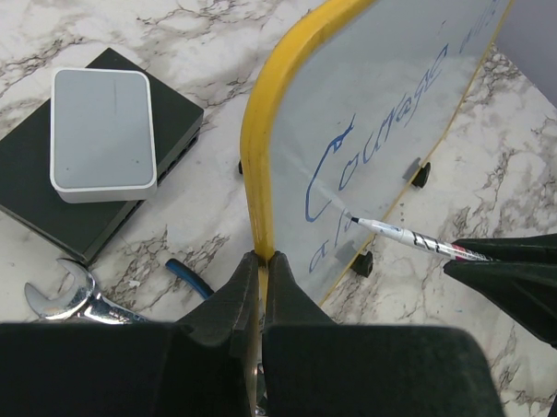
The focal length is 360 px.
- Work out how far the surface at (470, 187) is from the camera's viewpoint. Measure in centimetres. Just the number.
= 46.0
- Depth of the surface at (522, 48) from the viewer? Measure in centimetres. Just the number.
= 58.8
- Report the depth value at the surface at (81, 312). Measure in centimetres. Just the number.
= 28.2
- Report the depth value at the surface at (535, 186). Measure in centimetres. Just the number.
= 49.8
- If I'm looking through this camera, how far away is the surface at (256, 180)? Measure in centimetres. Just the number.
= 10.4
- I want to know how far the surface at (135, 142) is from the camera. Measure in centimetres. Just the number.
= 27.5
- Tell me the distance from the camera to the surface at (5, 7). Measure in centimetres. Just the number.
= 35.6
